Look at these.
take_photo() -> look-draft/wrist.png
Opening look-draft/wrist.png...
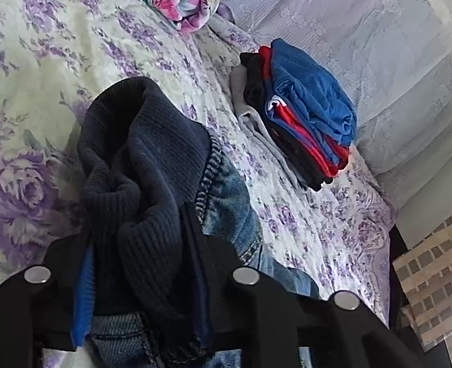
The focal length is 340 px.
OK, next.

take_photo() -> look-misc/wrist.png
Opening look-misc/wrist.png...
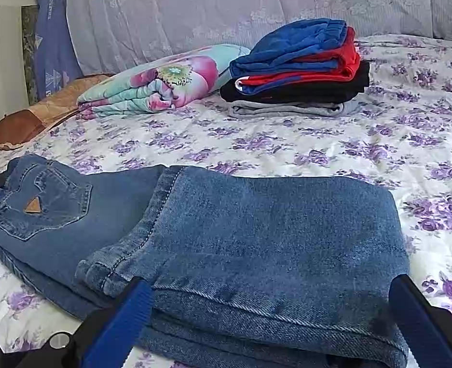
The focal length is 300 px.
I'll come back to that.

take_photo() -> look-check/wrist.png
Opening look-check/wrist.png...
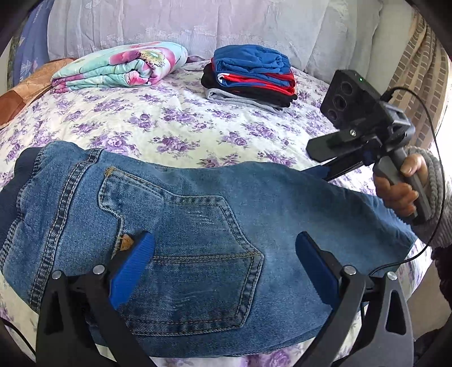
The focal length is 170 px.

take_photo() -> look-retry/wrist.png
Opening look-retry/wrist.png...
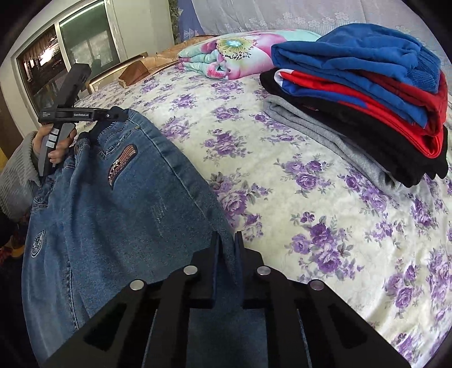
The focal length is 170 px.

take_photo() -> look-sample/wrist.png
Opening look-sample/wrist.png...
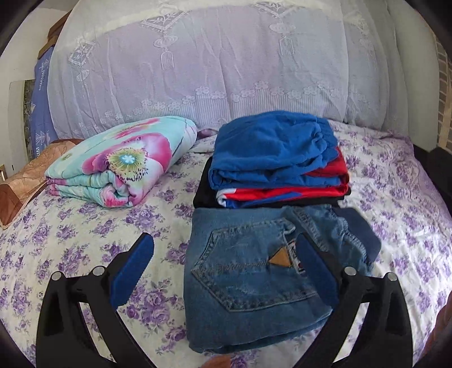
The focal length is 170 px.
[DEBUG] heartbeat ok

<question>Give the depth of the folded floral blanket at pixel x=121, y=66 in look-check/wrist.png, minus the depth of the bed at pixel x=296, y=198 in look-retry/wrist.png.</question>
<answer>7.5 in</answer>
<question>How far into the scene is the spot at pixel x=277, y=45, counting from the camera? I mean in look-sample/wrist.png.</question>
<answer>around 17.8 in</answer>
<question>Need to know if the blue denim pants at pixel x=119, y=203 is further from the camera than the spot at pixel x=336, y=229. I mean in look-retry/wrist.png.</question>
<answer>yes</answer>
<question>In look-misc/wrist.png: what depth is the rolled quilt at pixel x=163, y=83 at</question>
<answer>around 26.3 in</answer>
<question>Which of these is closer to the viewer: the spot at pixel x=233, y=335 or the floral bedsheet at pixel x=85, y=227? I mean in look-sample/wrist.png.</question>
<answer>the spot at pixel x=233, y=335</answer>
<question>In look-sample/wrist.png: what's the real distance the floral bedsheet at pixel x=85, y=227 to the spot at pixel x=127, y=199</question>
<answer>around 4.4 in</answer>
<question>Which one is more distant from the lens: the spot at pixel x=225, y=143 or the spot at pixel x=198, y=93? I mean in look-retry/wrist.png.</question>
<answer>the spot at pixel x=198, y=93</answer>
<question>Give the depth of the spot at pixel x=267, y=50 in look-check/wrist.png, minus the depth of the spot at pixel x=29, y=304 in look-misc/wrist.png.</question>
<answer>8.3 in</answer>
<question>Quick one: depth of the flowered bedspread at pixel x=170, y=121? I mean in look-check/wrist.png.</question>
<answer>around 10.8 in</answer>
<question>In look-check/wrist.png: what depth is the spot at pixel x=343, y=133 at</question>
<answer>around 4.1 in</answer>
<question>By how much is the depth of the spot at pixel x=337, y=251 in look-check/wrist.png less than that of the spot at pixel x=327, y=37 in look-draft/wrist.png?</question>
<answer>29.3 in</answer>
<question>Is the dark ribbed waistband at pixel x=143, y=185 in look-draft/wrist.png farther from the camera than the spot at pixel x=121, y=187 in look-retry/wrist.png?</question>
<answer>no</answer>
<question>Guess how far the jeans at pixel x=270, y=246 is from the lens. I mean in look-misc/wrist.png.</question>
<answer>around 6.8 in</answer>
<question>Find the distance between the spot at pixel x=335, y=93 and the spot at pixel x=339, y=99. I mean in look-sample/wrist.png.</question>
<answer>around 1.1 in</answer>
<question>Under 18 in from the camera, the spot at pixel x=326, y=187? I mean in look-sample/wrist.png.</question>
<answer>yes</answer>
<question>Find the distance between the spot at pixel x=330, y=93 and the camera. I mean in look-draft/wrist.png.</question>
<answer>around 24.1 in</answer>
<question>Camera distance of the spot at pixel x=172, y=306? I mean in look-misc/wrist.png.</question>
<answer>around 5.3 in</answer>
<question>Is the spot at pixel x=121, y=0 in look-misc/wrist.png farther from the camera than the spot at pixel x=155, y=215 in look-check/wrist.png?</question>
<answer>yes</answer>
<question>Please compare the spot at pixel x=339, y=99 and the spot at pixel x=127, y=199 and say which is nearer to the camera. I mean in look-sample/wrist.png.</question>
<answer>the spot at pixel x=127, y=199</answer>
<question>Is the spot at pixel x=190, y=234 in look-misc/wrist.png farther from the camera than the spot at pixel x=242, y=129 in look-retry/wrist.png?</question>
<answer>no</answer>
